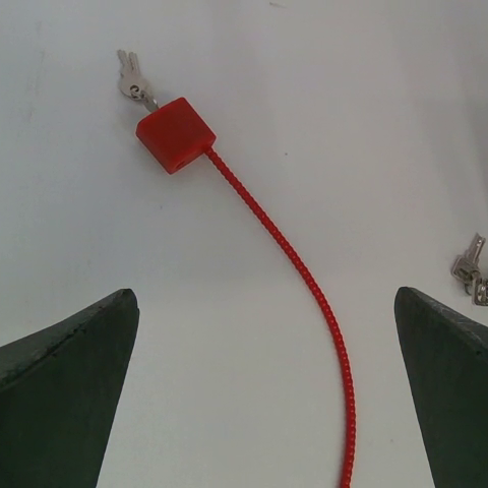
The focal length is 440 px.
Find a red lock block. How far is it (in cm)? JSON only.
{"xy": [175, 134], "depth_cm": 24.2}
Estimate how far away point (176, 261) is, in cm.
24.3
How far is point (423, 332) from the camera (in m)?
0.122
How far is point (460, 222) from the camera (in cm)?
30.7
